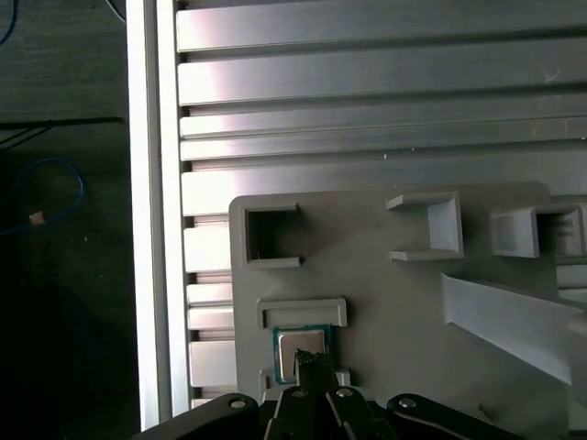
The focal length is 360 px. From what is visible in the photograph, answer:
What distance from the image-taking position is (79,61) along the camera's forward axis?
3.787 feet

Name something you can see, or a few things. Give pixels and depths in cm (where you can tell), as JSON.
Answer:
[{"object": "fixture plate", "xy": [395, 302], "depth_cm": 24.4}, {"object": "cpu", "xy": [299, 346]}]

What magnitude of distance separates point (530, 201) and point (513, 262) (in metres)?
0.044

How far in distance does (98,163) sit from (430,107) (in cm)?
114.8

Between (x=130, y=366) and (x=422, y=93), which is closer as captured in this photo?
(x=422, y=93)

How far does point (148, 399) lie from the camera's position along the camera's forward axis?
0.831 feet

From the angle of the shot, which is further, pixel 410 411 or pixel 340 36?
pixel 340 36

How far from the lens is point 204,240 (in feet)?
0.843

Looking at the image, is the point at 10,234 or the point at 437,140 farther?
the point at 10,234

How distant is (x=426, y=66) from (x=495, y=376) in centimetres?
21.8

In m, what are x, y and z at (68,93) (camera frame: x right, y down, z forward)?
(-0.725, -0.420, 1.153)

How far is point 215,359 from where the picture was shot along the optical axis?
0.253 metres

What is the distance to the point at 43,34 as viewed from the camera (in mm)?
1163

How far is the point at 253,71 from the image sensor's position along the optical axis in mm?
260

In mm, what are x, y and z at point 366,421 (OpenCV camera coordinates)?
(19, 51, 93)

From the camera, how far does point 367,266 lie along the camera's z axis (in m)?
0.245

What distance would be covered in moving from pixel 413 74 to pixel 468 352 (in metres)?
0.195

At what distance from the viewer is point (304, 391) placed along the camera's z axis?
0.113 metres
